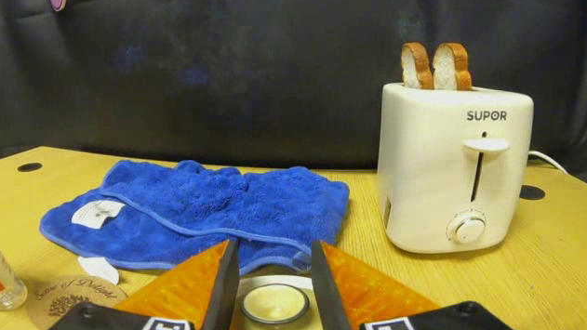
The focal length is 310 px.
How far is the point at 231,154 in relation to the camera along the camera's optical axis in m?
0.516

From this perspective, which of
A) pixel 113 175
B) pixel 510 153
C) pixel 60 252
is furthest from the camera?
pixel 113 175

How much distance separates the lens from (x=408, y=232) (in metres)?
0.266

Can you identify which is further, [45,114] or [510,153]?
[45,114]

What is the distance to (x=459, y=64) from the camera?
0.899 ft

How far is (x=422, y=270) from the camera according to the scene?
0.249 metres

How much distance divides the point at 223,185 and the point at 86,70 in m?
0.382

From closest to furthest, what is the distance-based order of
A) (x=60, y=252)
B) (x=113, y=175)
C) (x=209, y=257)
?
(x=209, y=257), (x=60, y=252), (x=113, y=175)

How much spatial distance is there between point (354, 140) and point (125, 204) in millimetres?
362

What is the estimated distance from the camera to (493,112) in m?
0.199

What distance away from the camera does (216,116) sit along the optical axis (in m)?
0.477

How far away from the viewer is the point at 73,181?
0.409m

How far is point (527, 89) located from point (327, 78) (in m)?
0.363

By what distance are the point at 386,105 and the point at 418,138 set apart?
0.119 metres

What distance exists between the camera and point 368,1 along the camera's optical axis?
1.197 ft

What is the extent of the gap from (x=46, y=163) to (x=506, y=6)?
943 mm

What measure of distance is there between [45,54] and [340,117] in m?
0.622

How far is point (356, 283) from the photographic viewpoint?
0.353ft

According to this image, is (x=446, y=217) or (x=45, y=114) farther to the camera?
(x=45, y=114)

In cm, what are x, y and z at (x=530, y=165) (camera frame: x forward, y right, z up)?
(46.2, 47.5, -2.7)

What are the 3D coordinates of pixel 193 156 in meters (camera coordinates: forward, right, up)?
(0.524, -0.182, 0.013)

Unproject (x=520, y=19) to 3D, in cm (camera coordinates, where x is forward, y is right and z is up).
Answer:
(33.5, 39.2, 25.0)

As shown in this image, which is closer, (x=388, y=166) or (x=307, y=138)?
(x=388, y=166)
